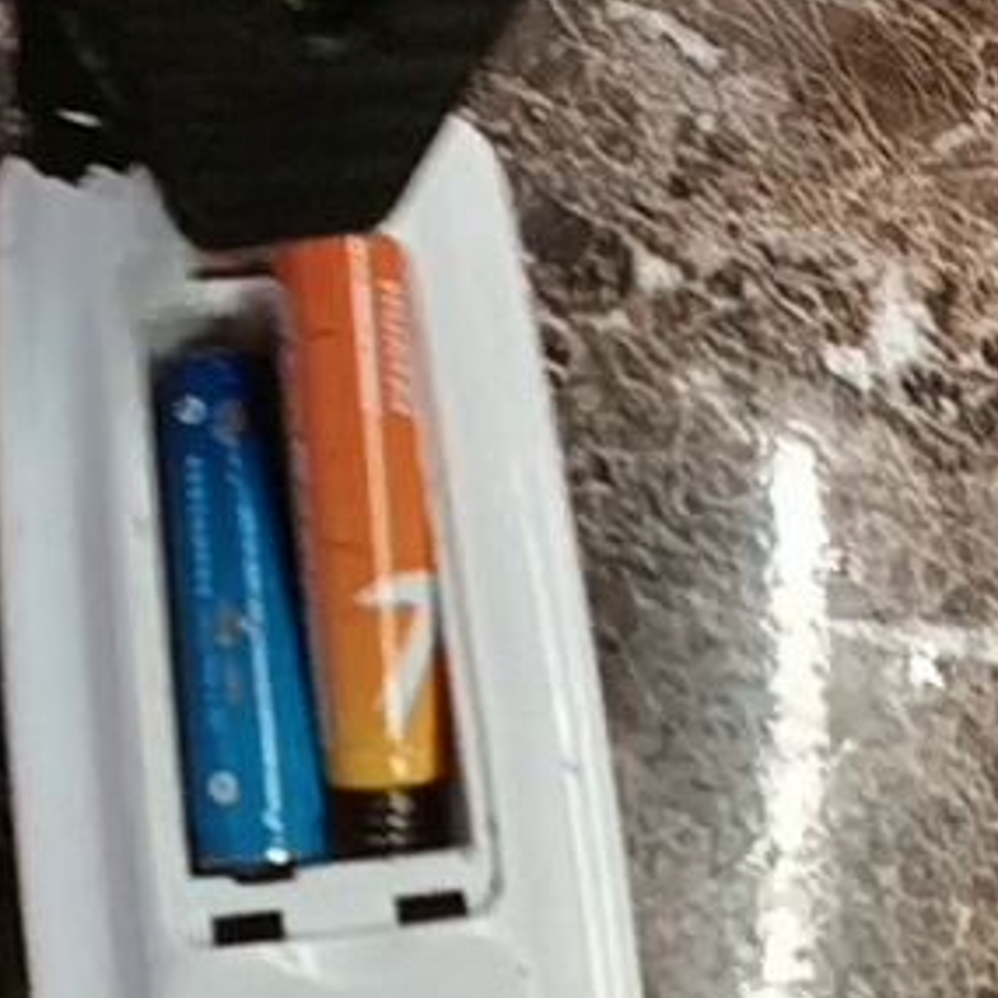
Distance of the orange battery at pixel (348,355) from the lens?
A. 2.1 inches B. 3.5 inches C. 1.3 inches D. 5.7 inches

B

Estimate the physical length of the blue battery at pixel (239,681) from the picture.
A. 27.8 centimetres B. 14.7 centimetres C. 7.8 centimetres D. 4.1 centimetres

D

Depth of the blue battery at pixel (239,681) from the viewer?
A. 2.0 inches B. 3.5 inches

B

